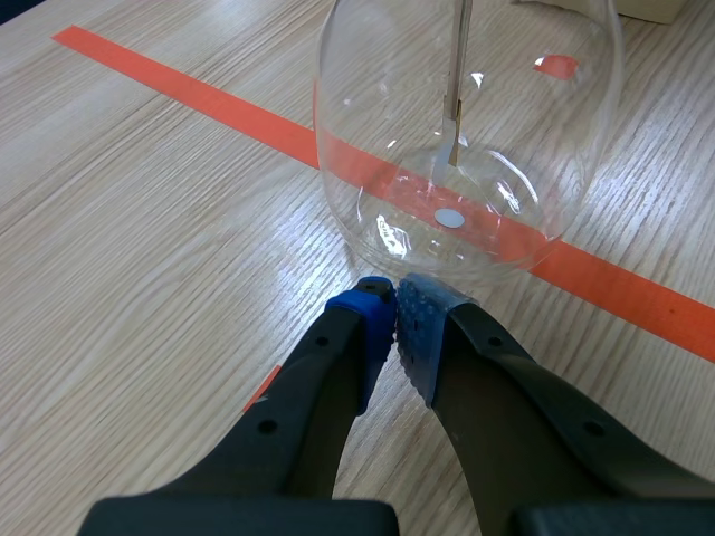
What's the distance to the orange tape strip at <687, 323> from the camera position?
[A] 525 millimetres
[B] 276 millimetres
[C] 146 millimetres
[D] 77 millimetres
C
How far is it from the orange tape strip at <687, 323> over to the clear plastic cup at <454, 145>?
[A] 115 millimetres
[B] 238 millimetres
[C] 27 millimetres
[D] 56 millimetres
A
